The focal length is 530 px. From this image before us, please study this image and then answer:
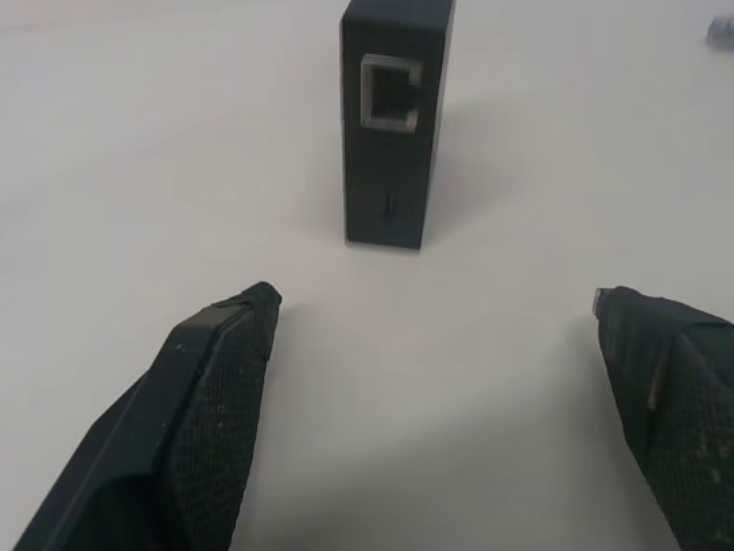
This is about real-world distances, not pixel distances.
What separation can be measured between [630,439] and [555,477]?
1.5cm

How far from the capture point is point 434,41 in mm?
91

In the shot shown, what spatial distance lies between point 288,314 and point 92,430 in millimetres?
54

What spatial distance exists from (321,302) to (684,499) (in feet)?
0.248

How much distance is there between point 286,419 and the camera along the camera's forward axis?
9.7 cm

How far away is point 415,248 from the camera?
5.02 inches

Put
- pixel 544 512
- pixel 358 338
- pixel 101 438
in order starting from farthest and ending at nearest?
1. pixel 358 338
2. pixel 544 512
3. pixel 101 438

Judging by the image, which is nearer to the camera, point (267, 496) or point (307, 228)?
point (267, 496)

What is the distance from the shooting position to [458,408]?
0.326 feet

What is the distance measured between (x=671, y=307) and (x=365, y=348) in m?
0.056

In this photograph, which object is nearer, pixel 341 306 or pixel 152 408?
pixel 152 408

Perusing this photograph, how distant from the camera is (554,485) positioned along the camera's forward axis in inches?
3.47

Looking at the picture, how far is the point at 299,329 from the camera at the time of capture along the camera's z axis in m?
0.112

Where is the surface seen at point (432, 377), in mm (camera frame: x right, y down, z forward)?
(13, 20, 104)

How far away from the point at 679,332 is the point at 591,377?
0.034 m

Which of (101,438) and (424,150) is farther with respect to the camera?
(424,150)

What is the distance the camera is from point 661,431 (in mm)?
72

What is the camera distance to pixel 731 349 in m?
0.067

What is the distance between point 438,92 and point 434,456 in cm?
6.6

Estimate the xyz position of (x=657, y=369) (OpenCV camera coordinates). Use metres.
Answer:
(0.041, 0.013, 0.073)

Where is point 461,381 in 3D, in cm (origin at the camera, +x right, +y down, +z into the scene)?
(1.8, 2.1, 10.3)

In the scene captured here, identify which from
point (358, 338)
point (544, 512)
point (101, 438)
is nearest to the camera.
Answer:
point (101, 438)

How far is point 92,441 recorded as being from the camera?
63 millimetres
